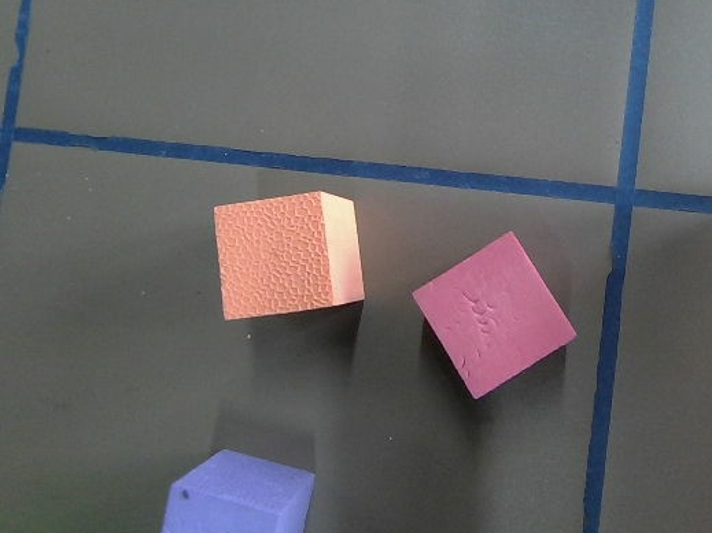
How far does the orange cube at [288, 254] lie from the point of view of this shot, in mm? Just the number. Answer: 328
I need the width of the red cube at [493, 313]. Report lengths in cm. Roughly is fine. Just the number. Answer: 6
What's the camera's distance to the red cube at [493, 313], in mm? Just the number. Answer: 315
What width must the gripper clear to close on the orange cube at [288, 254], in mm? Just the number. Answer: 79
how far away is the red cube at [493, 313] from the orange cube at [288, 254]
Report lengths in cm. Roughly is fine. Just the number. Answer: 11
